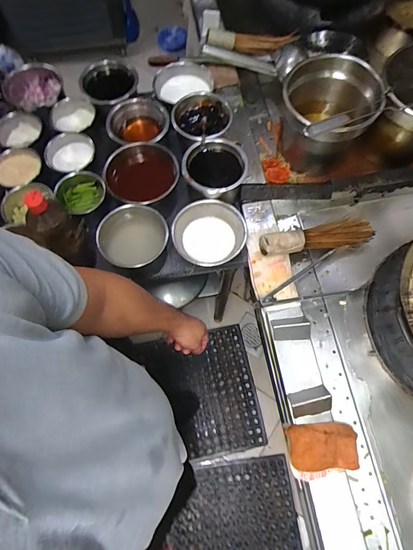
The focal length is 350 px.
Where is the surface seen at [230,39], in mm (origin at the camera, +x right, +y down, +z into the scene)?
(75, -731, 1081)

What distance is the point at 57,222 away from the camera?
678mm

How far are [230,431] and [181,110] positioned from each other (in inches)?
47.55

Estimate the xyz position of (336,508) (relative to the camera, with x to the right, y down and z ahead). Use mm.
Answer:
(265, 476, 710)

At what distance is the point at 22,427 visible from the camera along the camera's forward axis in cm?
23.1

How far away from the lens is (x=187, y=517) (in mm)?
1333

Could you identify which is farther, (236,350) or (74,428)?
(236,350)

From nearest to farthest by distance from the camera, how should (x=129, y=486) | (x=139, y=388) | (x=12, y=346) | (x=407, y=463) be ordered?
(x=12, y=346), (x=129, y=486), (x=139, y=388), (x=407, y=463)

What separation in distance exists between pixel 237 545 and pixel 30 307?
1.43m

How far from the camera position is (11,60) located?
1810 millimetres

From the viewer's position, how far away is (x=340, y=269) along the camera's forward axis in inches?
35.28

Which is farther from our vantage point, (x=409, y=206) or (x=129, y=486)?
(x=409, y=206)

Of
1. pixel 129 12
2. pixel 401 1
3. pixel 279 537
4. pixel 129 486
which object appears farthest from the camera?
pixel 129 12

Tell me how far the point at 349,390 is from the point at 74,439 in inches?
27.10

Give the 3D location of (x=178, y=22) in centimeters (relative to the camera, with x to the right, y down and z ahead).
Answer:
(-16.7, -149.5, 206.7)

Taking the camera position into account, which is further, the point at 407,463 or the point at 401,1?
the point at 401,1

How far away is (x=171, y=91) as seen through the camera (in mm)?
1050

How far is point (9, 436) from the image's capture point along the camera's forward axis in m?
0.22

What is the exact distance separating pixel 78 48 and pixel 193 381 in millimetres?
1984

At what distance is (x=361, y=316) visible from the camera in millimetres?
849

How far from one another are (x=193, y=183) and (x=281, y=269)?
29.9 centimetres

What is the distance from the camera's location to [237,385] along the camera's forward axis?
1501 mm

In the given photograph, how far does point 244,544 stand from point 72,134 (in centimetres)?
150.4
